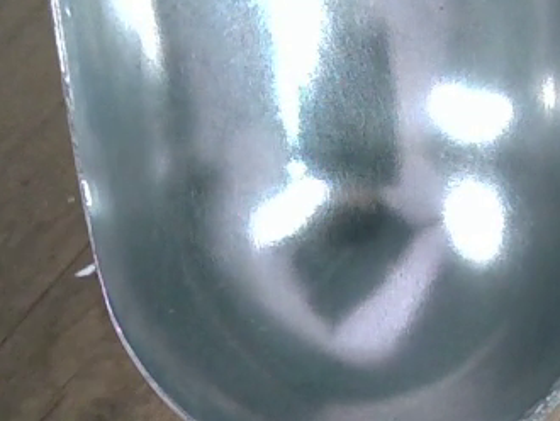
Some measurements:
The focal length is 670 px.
> I'd like the distance from the camera to the surface at (413, 377). Answer in millimeters. Just the number.
130
> Estimate the camera's range to the surface at (92, 46). Answer in millimeters. Just the number.
159
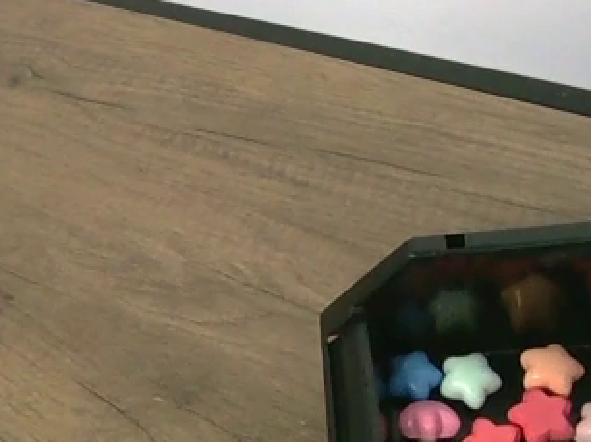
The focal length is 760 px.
> I'd like the distance from the camera to the surface at (109, 371). Answer in millimeters. Just the number.
364
> Estimate the camera's range to the surface at (68, 338). Answer in millimeters. Just the number.
380
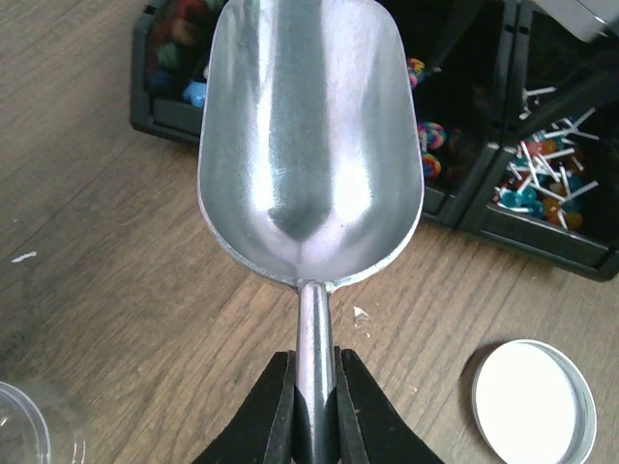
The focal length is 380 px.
> I'd like the distance from the camera to the surface at (546, 251). Answer in millimeters. Just the number.
269
> Estimate the camera's range to the surface at (567, 426). Answer in millimeters. Just the number.
258
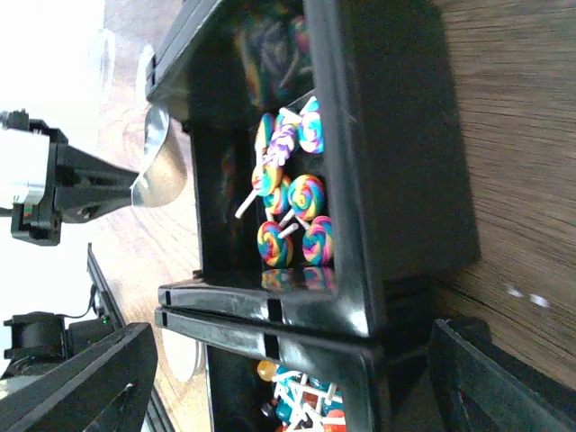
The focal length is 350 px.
> I'd like the distance from the camera to the surface at (409, 202). Answer in millimeters. Just the number.
105
> Estimate the camera's range to the surface at (529, 108). Answer in millimeters. Just the number.
118
